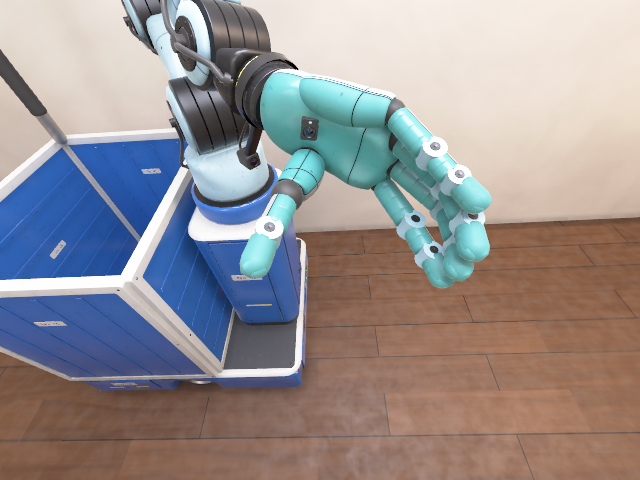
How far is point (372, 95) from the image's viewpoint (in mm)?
202

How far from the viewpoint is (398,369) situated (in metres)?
1.010

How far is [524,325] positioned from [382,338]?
0.540 m

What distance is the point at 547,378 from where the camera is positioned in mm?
962

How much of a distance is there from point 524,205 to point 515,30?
784 millimetres

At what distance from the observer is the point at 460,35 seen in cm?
85.0

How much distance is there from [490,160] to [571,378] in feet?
2.713

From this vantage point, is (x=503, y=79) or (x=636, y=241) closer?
(x=503, y=79)

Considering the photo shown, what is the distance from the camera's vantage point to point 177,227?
654mm

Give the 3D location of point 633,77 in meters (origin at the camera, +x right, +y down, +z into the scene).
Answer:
(1.025, -0.531, 0.938)

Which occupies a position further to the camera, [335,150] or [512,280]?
[512,280]

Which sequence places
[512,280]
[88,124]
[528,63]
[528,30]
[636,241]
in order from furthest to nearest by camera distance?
[636,241] > [512,280] > [88,124] > [528,63] > [528,30]

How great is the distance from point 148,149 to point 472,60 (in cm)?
105.2

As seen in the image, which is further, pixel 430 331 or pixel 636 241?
pixel 636 241

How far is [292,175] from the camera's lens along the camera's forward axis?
0.231 metres

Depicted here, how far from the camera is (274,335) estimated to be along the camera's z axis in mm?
932

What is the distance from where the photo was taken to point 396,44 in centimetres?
86.7

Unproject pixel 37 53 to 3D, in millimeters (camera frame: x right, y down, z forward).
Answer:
(-868, -573, 881)

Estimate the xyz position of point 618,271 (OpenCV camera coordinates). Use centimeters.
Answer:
(126.6, 13.4, 121.6)

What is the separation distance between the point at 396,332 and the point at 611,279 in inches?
37.16

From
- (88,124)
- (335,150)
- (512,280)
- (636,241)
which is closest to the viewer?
(335,150)

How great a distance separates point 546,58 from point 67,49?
147.7 cm

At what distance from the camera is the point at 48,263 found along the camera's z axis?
2.684ft
